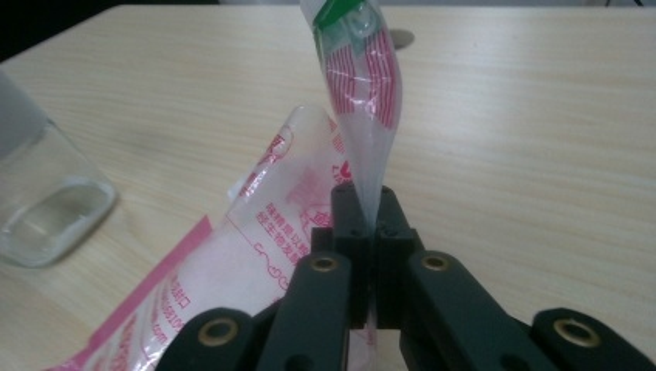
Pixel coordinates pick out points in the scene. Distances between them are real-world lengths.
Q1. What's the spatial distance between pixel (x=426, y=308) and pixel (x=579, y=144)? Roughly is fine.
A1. 204 mm

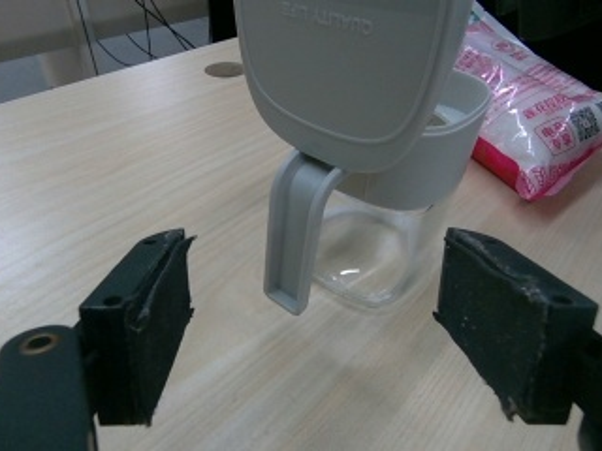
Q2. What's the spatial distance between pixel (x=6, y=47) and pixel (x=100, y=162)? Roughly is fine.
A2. 1411 mm

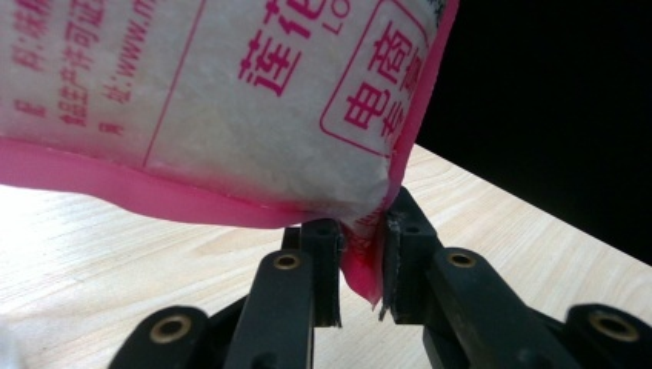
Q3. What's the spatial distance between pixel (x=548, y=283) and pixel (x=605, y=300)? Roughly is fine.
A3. 37 mm

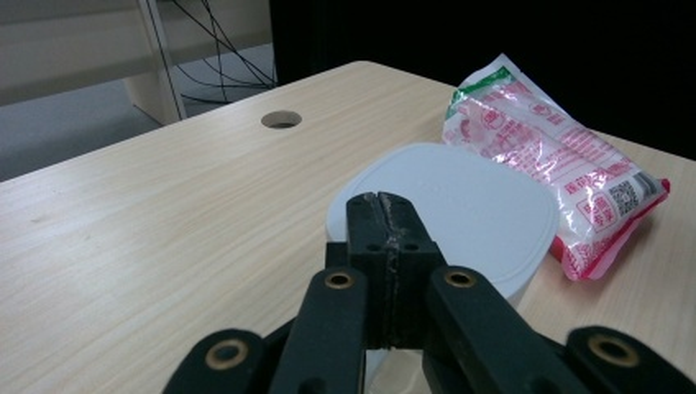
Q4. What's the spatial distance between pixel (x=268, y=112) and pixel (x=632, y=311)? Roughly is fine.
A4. 408 mm

